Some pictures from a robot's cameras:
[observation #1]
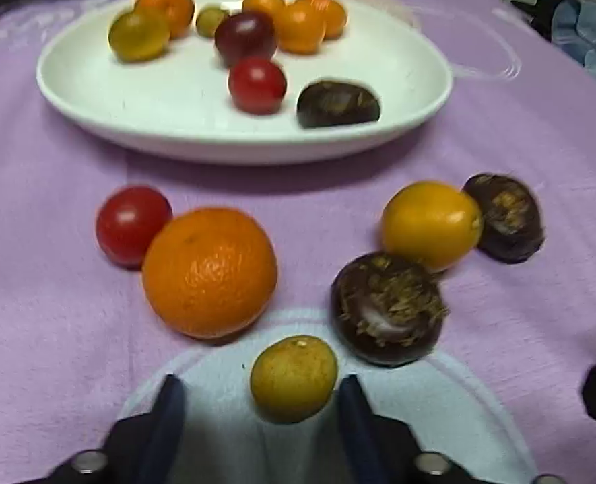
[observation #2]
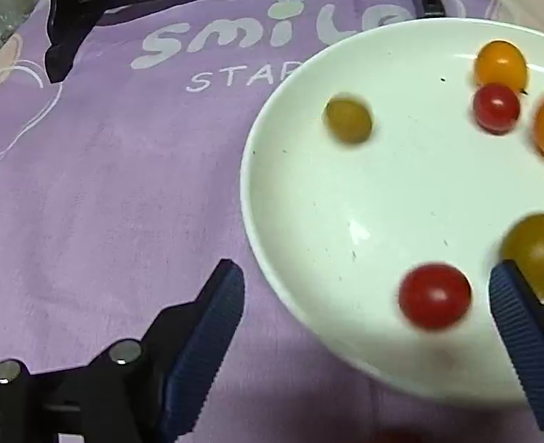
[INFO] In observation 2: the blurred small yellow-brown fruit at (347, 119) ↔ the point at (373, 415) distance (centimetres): 15
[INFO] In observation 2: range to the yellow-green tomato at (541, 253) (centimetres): 16
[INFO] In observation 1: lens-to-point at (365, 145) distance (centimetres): 18
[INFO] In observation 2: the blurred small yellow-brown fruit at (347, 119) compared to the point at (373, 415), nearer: point at (373, 415)
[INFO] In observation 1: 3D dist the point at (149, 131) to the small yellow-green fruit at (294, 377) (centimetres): 11
